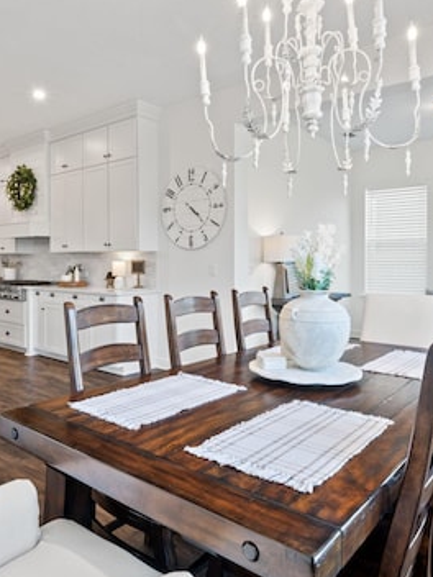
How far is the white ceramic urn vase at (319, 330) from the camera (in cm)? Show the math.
Edges: (314, 291), (314, 370)
Physical span ≈ 31.4 cm
Span in pixels = 370 - 291 = 79 px
Focal length ≈ 470 px
Distance = focal length · physical span / span in pixels = 470 · 31.4 / 79 = 186.8 cm
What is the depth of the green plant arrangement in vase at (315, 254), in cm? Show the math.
Edges: (318, 224), (318, 292)
Physical span ≈ 27.0 cm
Span in pixels = 292 - 224 = 68 px
Distance = focal length · physical span / span in pixels = 470 · 27.0 / 68 = 186.6 cm
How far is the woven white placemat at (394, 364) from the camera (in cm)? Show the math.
Edges: (363, 364), (422, 374)
Physical span ≈ 27.0 cm
Span in pixels = √((422 - 363)² + (374 - 364)²) = 60 px
Distance = focal length · physical span / span in pixels = 470 · 27.0 / 60 = 211.5 cm
